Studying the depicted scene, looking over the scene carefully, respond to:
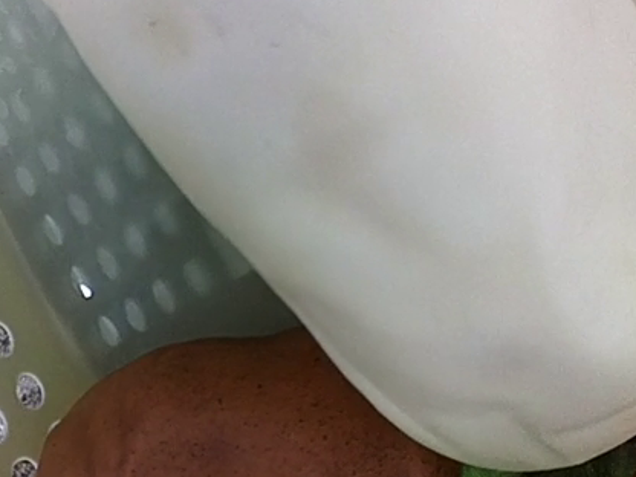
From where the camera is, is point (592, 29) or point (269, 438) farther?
point (269, 438)

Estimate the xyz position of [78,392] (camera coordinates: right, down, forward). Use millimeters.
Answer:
(-62, 40, 123)

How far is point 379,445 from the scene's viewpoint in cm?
8.4

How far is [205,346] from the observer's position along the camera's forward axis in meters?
0.094

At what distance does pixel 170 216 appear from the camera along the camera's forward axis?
0.116 metres

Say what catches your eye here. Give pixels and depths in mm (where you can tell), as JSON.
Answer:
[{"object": "brown potato", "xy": [243, 474], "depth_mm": 78}, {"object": "white radish", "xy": [373, 176]}]

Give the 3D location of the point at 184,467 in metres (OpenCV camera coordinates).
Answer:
(-0.021, 0.037, 0.077)

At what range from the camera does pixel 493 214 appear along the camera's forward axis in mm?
52

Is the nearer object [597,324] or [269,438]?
[597,324]

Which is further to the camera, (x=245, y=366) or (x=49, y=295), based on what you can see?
(x=49, y=295)

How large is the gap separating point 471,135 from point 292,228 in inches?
0.90

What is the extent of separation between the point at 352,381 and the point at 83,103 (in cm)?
8.7

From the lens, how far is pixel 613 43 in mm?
52

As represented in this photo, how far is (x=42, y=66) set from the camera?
0.110 metres

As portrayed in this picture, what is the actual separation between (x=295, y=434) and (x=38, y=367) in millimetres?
74

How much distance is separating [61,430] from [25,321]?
44mm

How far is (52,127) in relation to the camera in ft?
0.374

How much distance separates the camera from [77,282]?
12.3cm
